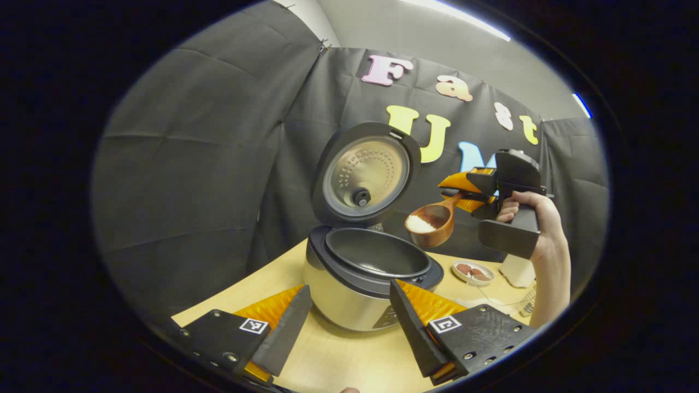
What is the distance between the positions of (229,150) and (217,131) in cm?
10.8

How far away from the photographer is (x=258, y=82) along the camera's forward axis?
0.538 metres

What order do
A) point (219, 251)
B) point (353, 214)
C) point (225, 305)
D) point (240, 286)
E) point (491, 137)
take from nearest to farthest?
1. point (225, 305)
2. point (240, 286)
3. point (353, 214)
4. point (219, 251)
5. point (491, 137)

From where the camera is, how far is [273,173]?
0.838 meters

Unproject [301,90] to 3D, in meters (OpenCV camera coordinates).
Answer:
(-0.279, -0.728, 0.797)

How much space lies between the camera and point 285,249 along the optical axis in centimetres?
92.0

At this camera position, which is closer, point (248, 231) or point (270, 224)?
point (248, 231)

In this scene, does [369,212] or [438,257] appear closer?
[369,212]

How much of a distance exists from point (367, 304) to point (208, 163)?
27.37 inches

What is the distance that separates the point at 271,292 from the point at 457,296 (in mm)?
537

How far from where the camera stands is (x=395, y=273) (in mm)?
406

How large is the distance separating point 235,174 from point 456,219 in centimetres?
109.7

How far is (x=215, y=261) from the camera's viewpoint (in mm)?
543

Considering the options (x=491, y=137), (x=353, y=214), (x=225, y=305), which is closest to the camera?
(x=225, y=305)

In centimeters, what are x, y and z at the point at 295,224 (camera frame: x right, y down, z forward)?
(-29.1, 14.3, 89.4)

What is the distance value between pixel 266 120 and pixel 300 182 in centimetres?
39.4

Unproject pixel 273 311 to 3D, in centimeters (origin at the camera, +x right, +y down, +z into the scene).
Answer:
(-5.0, 8.3, 8.5)

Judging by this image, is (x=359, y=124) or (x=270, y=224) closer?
(x=359, y=124)

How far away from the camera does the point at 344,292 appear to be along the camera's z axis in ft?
0.679

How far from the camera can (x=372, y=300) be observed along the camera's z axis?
0.630 ft

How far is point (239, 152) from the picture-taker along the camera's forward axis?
1.973 ft

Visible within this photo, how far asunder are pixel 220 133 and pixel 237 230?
18.81 inches

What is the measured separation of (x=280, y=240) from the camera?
35.78 inches
